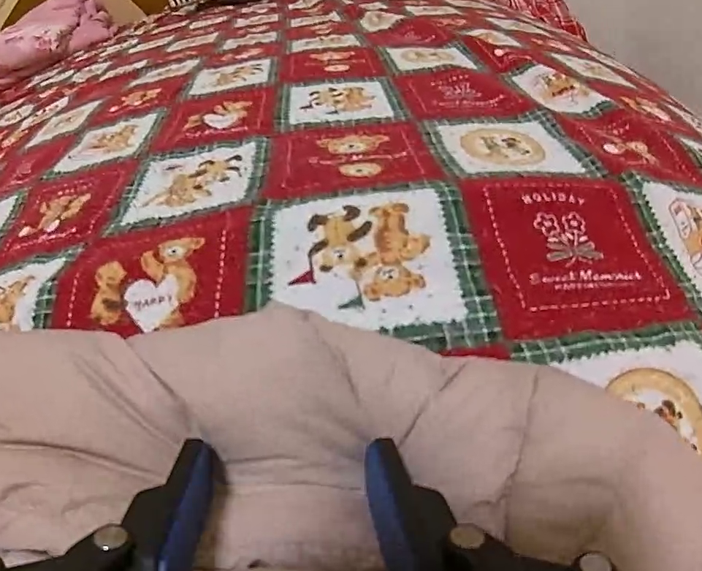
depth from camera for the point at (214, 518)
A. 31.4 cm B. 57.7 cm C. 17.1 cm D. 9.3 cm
D
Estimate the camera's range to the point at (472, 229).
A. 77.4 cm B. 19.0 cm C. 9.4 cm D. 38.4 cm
B
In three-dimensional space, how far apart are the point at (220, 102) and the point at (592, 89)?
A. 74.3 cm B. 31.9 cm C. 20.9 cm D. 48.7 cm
B
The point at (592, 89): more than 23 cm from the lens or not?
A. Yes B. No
A
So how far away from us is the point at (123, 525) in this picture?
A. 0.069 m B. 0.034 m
A
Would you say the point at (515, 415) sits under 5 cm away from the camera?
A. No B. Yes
A
